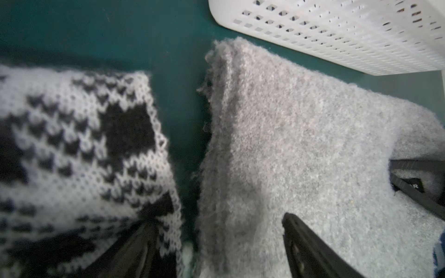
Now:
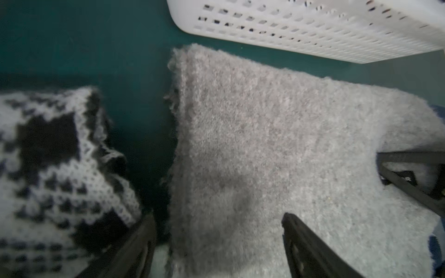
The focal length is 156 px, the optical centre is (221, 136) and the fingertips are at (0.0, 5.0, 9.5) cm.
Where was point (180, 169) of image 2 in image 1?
[213, 163]
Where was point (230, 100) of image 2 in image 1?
[273, 97]
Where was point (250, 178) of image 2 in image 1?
[282, 177]
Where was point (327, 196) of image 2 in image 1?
[350, 199]
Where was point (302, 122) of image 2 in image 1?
[333, 125]
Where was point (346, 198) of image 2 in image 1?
[366, 202]
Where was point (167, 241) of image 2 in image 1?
[196, 237]
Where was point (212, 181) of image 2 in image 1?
[251, 178]
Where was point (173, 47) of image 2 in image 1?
[214, 39]
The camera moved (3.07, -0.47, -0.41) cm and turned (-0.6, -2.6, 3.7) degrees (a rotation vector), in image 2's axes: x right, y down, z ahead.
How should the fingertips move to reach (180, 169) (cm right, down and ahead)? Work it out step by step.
Match in image 1: (213, 163)
Lens distortion: small
With the camera's turn undone = (213, 163) rotated by (0.6, 2.6, -3.7) degrees = (222, 162)
Parallax in x = 222 - 180 = 42 px
Pixels from centre = 222 - 221 = 1 px
Depth = (focal length × move right - pixels from centre × move ahead) / parallax = (156 × 3.07 - 1 × (-0.41)) / 42 = (478.92 - (-0.41)) / 42 = 479.33 / 42 = 11.4 cm
Right of the camera = (x - centre x) × depth / focal length = (180 - 221) × 11.4 / 156 = -3.0 cm
Down from the camera = (y - centre y) × depth / focal length = (169 - 136) × 11.4 / 156 = 2.4 cm
From the fingertips = (right, down, depth) - fingertips = (-3.0, 2.4, 11.4) - (0.0, 5.0, 9.5) = (-3.0, -2.6, 1.9) cm
Is that point where the fingertips would close? no
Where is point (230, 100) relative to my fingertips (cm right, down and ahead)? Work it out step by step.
Match in image 1: (273, 97)
Lens distortion: small
With the camera's turn undone = (273, 97) rotated by (0.6, 2.6, -3.7) degrees = (278, 91)
Parallax in x = 278 - 230 = 48 px
Pixels from centre = 278 - 221 = 57 px
Depth = (focal length × move right - pixels from centre × move ahead) / parallax = (156 × 3.07 - 57 × (-0.41)) / 48 = (478.92 - (-23.37)) / 48 = 502.29 / 48 = 10.5 cm
Right of the camera = (x - centre x) × depth / focal length = (230 - 221) × 10.5 / 156 = 0.6 cm
Down from the camera = (y - centre y) × depth / focal length = (100 - 136) × 10.5 / 156 = -2.4 cm
From the fingertips = (right, down, depth) - fingertips = (0.6, -2.4, 10.5) - (0.0, 5.0, 9.5) = (0.6, -7.4, 1.0) cm
Is that point where the fingertips would close? no
